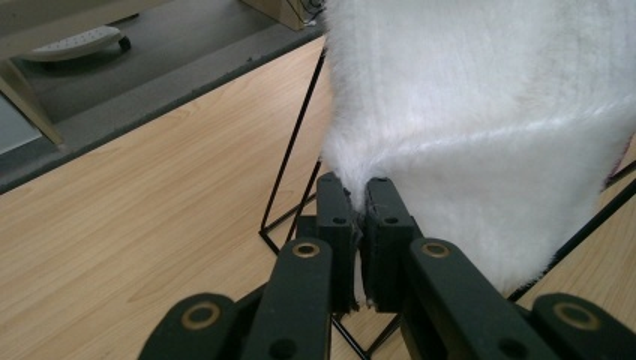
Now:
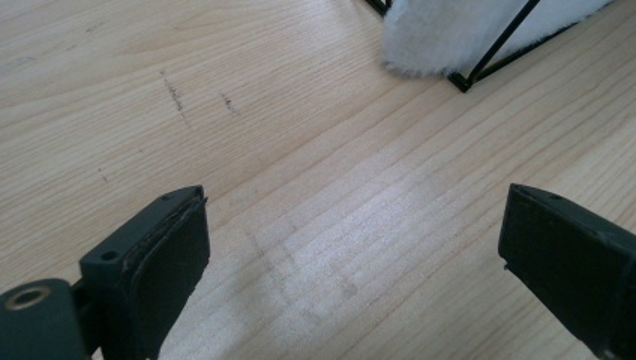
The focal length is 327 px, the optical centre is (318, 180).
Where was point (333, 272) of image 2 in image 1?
out of view
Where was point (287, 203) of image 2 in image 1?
out of view
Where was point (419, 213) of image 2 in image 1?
out of view
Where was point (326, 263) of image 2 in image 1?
out of view
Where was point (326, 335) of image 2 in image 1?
out of view
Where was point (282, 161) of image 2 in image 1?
out of view
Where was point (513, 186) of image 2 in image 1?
on the gripper
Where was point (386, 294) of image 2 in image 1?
out of view
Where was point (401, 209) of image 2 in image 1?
out of view
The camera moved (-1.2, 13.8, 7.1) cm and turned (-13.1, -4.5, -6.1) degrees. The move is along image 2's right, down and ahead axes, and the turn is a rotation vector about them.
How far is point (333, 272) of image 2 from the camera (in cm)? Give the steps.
Same point in image 1: out of view, so can't triangulate
Depth by eye ≈ 12.5 cm
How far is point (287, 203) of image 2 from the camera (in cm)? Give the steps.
Same point in image 1: out of view, so can't triangulate
Depth by eye ≈ 13.6 cm
